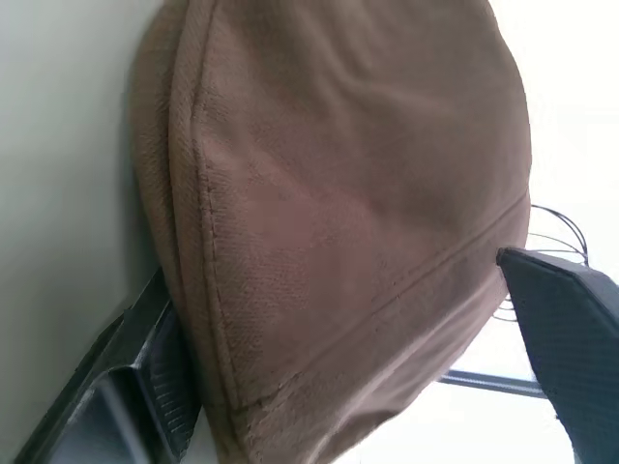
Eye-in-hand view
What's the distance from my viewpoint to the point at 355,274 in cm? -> The camera is 9.1 centimeters from the point at 355,274.
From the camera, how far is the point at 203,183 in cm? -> Somewhere near 6.6 centimeters.
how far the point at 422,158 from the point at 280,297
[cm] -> 6.8 centimeters or so.
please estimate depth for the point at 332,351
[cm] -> Depth: 8.3 centimeters.
